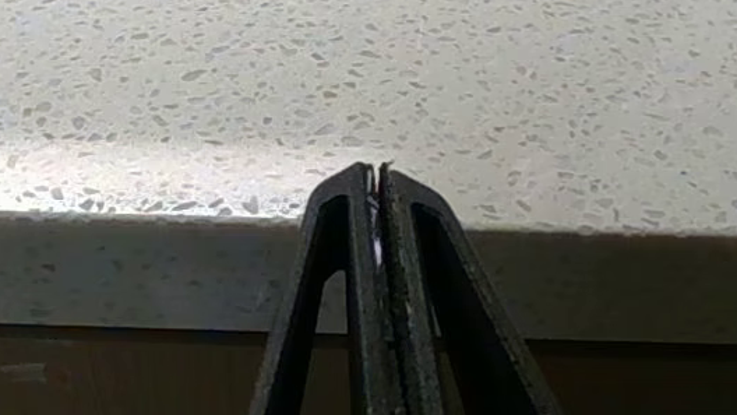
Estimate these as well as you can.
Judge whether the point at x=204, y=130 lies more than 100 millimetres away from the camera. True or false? True
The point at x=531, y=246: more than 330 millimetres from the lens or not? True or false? False
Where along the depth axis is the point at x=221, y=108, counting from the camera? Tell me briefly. About 186 millimetres from the camera.
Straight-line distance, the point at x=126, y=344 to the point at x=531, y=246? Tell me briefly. About 82 millimetres apart.
